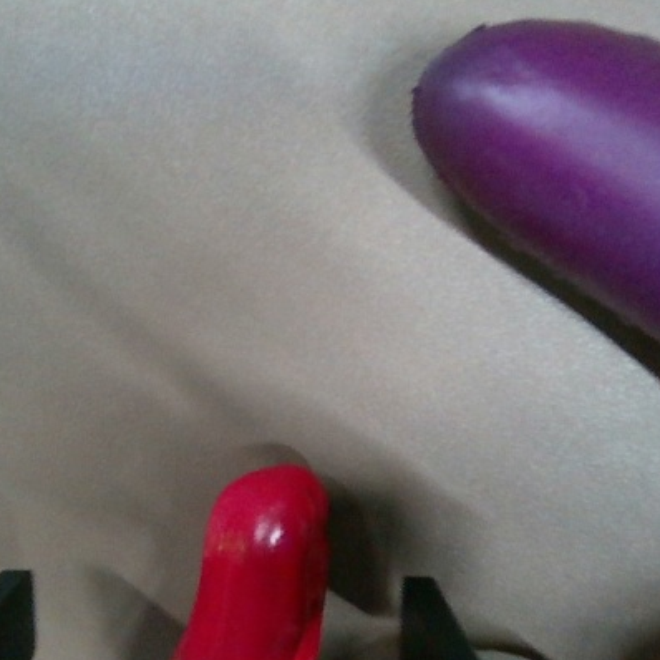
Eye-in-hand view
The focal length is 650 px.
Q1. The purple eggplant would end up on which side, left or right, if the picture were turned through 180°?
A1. left

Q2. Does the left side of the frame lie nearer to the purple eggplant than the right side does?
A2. no

